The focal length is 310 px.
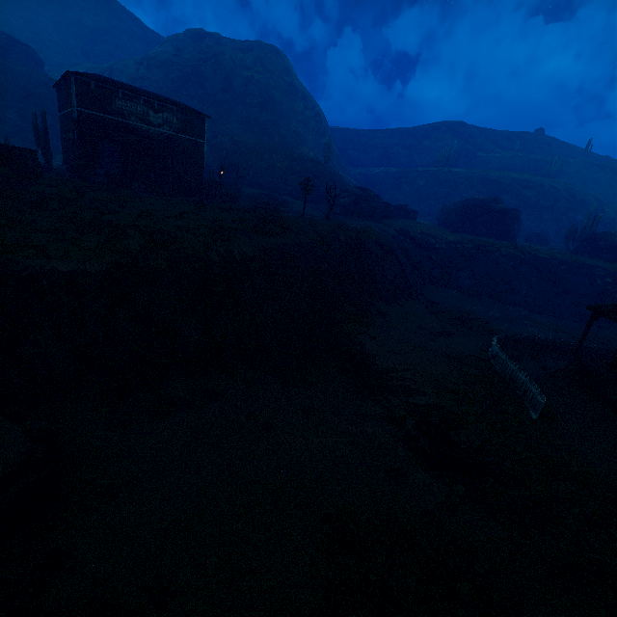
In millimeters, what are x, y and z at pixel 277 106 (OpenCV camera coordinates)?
(-5659, -36478, 55719)

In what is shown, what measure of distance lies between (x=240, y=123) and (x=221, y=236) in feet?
145

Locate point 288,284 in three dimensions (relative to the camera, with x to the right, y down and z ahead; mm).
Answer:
(-1190, -1422, 18578)

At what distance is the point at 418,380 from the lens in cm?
1444

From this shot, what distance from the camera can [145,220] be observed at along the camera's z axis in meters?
18.1

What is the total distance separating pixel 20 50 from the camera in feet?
166

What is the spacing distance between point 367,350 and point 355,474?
24.7 feet

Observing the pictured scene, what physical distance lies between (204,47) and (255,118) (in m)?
21.7

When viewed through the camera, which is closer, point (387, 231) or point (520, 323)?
point (520, 323)

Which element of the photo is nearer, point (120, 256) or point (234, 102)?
point (120, 256)

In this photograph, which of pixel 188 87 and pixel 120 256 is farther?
pixel 188 87

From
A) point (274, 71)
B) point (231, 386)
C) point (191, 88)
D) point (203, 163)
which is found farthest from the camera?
point (274, 71)

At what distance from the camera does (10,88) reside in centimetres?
4016

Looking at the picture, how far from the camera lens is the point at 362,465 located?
1119cm

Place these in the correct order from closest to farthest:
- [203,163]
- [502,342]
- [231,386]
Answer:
[231,386], [502,342], [203,163]

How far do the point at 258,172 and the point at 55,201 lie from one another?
3096 centimetres

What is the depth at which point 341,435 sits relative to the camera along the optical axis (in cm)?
1235

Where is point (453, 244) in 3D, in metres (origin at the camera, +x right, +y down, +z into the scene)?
(16.67, -7.36, 35.44)

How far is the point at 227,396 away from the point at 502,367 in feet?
44.8

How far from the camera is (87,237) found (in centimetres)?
1481

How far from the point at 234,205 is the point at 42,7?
4054 inches

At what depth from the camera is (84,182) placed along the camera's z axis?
20.8 meters

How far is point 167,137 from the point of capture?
26.8m
